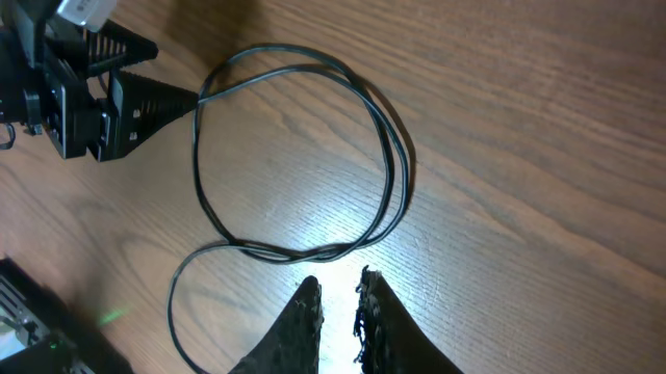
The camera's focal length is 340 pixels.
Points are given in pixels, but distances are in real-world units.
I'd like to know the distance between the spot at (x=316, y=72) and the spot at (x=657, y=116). 22.1cm
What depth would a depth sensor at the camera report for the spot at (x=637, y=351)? 21.2cm
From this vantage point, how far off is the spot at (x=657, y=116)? 19.3cm
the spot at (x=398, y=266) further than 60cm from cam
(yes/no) no
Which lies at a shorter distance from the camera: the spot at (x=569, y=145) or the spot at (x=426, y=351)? the spot at (x=426, y=351)
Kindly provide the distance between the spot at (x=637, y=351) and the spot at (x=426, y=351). 24.7cm
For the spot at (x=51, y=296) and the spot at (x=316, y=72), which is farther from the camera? the spot at (x=51, y=296)
